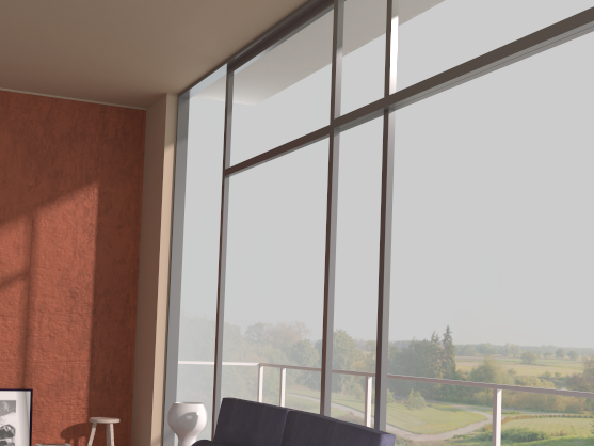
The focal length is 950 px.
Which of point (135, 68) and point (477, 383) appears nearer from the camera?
point (477, 383)

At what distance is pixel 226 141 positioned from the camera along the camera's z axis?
21.4 feet

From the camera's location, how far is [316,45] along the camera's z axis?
6141mm

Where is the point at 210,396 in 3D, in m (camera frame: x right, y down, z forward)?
(-2.27, 4.56, 24.68)

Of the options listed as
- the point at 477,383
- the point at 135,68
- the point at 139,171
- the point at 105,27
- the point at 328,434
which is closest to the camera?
the point at 328,434

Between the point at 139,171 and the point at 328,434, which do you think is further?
the point at 139,171

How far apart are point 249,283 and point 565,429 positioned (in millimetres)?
8751

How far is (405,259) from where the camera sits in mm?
23855

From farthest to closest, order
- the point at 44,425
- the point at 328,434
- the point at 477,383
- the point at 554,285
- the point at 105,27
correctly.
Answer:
the point at 554,285 > the point at 44,425 > the point at 105,27 > the point at 477,383 > the point at 328,434

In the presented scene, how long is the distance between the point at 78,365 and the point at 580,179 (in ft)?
58.7

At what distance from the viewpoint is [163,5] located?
5522 millimetres

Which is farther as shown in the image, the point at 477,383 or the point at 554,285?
the point at 554,285

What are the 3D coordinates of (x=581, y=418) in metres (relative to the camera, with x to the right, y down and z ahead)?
(6.80, 4.67, 22.29)

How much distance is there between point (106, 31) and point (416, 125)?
18760 millimetres

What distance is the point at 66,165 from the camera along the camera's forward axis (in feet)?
25.1

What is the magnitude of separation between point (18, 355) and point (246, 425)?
3.38 m

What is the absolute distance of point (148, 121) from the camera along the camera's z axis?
7.88 metres

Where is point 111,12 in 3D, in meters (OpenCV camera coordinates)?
(-1.09, -1.24, 5.66)

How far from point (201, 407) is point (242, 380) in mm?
19688

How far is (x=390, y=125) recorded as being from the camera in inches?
178

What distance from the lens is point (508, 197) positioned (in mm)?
23418

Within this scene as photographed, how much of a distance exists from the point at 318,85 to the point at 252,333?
671 cm

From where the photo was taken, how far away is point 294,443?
159 inches
